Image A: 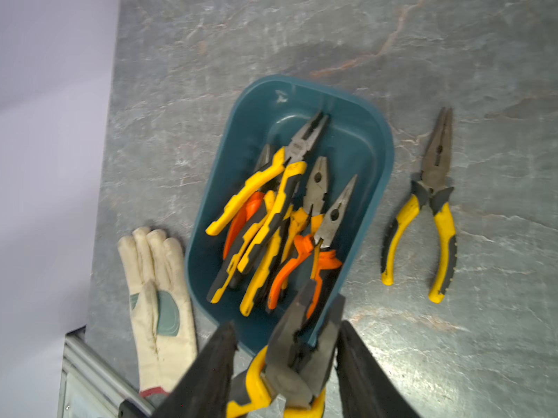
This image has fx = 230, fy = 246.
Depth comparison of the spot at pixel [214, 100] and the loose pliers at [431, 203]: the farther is the spot at pixel [214, 100].
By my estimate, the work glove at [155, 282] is 15.0 in from the camera.
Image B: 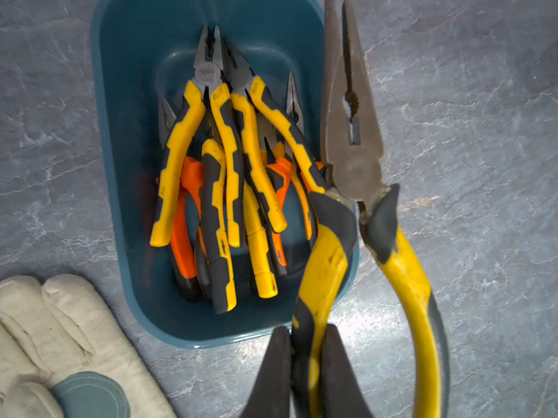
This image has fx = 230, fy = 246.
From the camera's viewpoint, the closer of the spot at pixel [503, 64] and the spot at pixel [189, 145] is the spot at pixel [189, 145].
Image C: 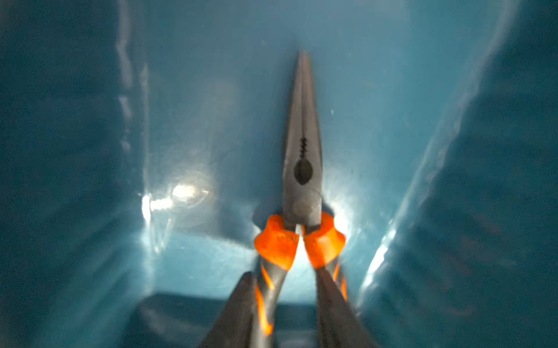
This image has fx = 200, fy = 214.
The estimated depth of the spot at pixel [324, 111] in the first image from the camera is 9.4 in.
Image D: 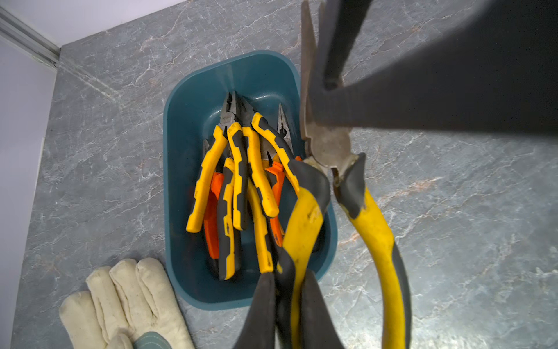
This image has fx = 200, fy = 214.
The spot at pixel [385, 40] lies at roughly 10.9 in from the camera.
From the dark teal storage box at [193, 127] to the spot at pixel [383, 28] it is 11.8 in.
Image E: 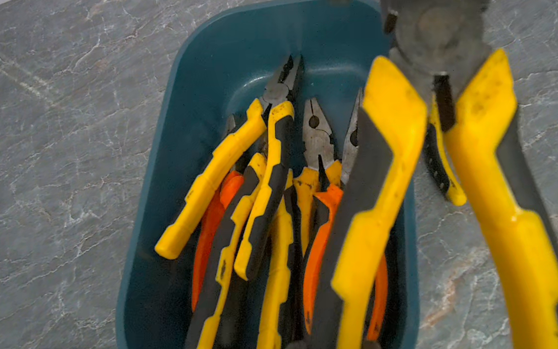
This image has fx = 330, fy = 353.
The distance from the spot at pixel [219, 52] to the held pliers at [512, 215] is 10.0 in.
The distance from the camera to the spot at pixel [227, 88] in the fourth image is 10.5 in.
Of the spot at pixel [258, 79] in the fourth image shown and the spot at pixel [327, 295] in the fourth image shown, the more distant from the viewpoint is the spot at pixel [258, 79] in the fourth image shown.
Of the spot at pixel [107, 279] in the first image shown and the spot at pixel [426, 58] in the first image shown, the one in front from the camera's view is the spot at pixel [426, 58] in the first image shown.
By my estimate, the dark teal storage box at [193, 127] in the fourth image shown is 10.8 in from the camera.
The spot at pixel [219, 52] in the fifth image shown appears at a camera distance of 10.9 in.
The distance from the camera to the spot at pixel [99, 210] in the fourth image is 11.7 in.
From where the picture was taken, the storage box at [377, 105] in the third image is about 3.3 in away.
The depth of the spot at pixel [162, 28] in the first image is 14.9 in.
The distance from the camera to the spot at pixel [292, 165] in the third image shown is 3.1 in.
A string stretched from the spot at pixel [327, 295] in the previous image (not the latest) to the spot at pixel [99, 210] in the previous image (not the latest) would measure 13.5 in.
